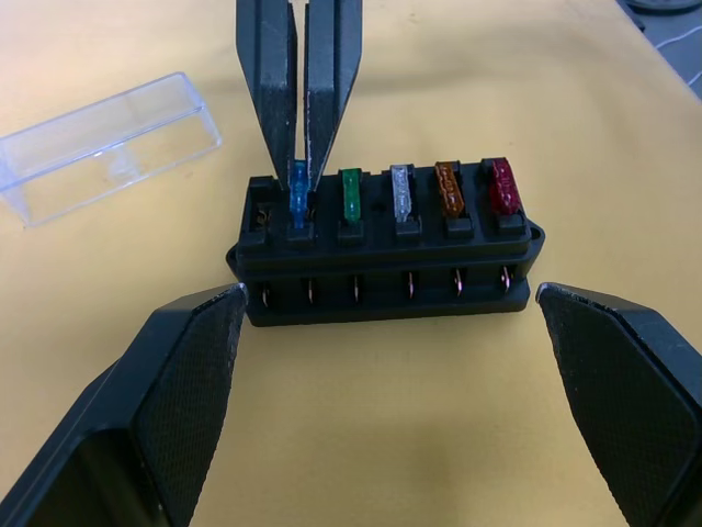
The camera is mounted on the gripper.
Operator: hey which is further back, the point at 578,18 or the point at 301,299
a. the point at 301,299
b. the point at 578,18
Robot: b. the point at 578,18
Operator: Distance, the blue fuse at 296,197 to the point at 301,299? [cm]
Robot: 3.4 centimetres.
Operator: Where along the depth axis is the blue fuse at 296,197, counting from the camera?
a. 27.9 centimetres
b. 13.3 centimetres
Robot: b. 13.3 centimetres
